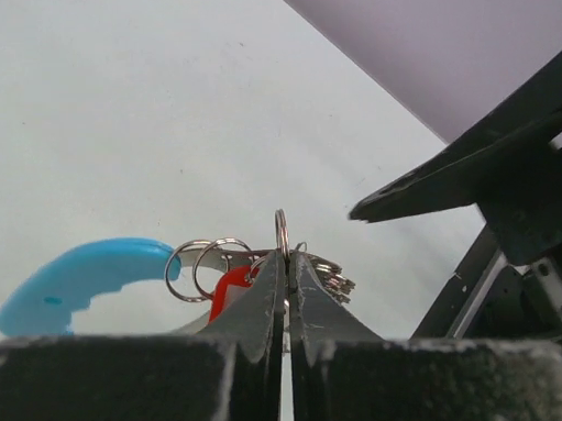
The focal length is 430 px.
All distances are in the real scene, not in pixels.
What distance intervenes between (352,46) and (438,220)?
16.06 inches

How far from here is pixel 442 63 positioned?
738 millimetres

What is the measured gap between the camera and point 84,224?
43.4 centimetres

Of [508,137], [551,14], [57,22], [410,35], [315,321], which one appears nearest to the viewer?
[315,321]

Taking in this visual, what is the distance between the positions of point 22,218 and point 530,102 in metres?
0.43

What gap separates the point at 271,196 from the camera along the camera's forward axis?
21.02 inches

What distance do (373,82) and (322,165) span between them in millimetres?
250

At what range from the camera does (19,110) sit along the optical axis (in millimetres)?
480

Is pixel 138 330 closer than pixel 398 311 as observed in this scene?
Yes

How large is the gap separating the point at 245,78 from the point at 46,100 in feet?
0.88

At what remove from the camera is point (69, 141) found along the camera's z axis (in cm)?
48.0

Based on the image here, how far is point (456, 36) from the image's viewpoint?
705 millimetres

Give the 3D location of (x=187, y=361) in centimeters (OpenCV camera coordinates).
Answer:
(-0.7, 1.2, 3.4)

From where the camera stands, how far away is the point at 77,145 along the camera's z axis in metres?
0.48

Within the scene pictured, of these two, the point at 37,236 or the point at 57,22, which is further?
the point at 57,22

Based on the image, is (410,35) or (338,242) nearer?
(338,242)

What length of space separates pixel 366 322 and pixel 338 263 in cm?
7.6

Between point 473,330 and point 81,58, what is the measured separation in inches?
23.57

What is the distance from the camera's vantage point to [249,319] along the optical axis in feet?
0.29

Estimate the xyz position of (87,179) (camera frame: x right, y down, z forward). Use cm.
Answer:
(-20.6, -3.3, 46.2)

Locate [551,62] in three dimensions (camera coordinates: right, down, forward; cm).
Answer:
(10.8, -5.9, 16.8)

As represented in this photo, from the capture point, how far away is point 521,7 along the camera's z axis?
627 millimetres

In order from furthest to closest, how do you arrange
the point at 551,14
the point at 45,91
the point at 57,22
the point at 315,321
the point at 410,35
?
1. the point at 410,35
2. the point at 551,14
3. the point at 57,22
4. the point at 45,91
5. the point at 315,321
